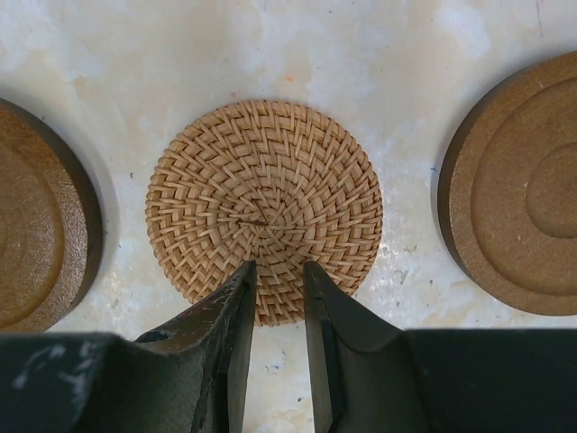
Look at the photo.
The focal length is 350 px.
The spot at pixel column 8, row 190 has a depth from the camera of 139 mm.
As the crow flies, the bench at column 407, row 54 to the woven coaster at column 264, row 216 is 86 mm.
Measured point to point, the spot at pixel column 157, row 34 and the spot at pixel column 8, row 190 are 85 mm apart.
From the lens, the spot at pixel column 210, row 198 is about 144 mm away.
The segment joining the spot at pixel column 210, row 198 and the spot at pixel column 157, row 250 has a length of 32 mm.
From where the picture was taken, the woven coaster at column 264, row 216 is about 147 mm away.
